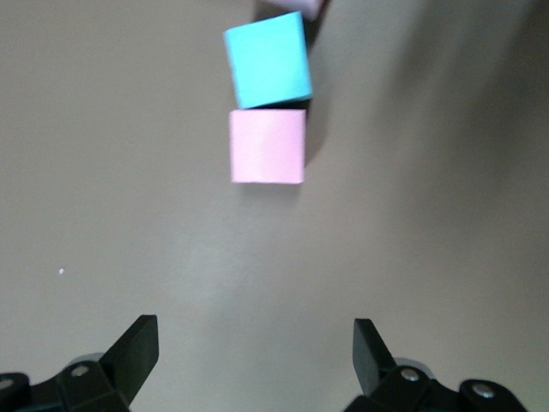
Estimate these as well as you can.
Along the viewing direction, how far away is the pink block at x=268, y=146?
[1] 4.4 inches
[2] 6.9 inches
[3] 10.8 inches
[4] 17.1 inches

3

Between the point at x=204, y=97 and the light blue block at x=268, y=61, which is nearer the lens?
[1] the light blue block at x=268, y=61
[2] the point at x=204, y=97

1

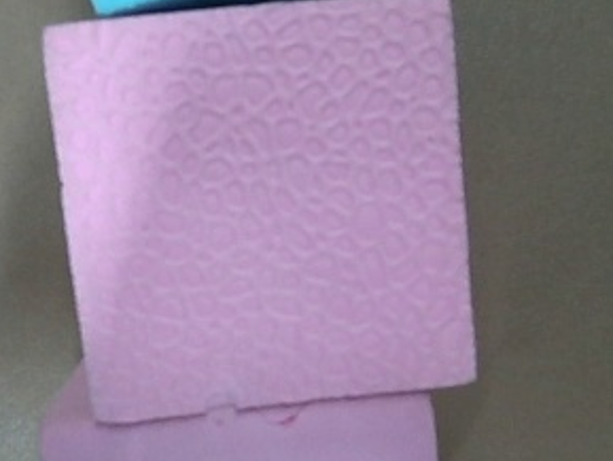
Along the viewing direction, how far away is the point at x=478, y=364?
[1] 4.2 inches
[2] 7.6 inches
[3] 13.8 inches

2

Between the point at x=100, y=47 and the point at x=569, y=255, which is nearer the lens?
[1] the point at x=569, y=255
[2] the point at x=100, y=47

2

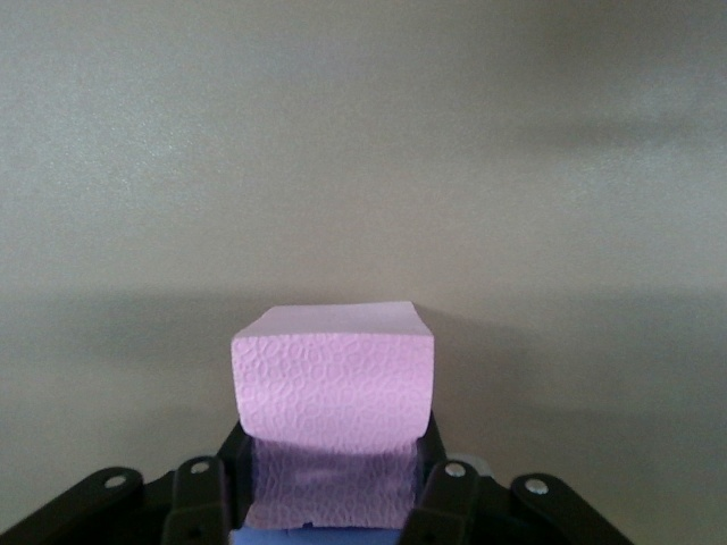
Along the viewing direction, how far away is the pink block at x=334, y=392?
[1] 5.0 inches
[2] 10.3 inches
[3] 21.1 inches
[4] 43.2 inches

1

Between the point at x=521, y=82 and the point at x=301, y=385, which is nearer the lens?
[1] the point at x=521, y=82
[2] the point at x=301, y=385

2

